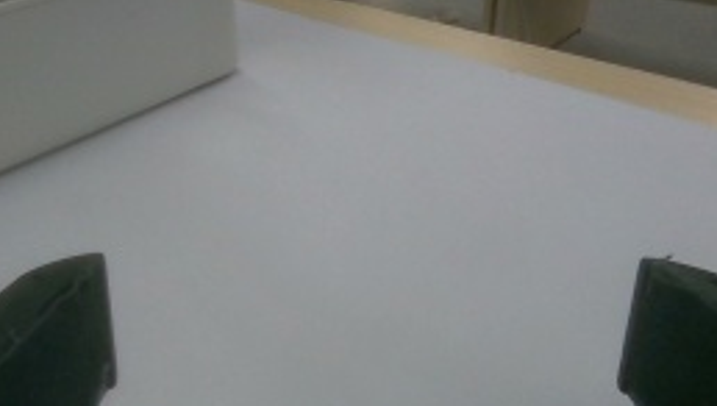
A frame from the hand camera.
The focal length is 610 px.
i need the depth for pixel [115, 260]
28.8 cm
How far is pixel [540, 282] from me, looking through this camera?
26.7 cm
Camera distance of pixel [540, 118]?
38.3 cm
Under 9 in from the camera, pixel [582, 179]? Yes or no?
No
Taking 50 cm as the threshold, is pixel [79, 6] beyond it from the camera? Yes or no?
No
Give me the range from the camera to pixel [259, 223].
30.8 cm
